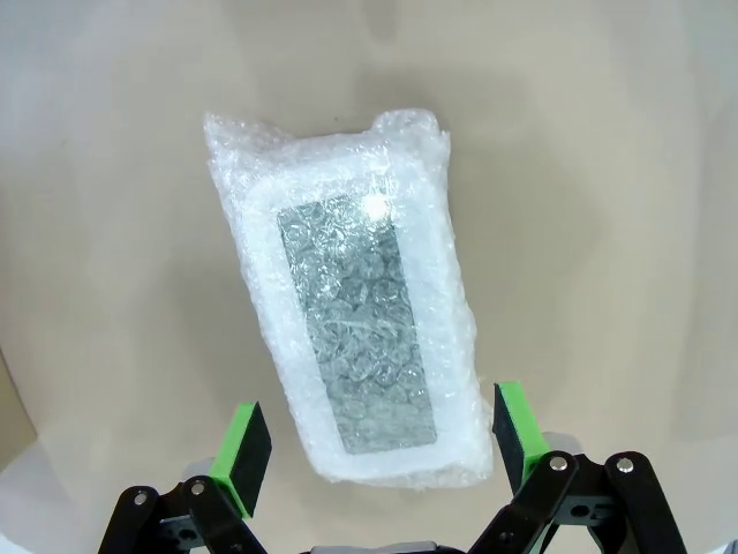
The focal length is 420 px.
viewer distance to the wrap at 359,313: 0.154 m
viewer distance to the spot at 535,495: 0.083 m
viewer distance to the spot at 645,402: 0.219 m
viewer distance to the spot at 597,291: 0.201 m
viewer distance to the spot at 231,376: 0.226 m
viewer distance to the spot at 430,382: 0.161 m
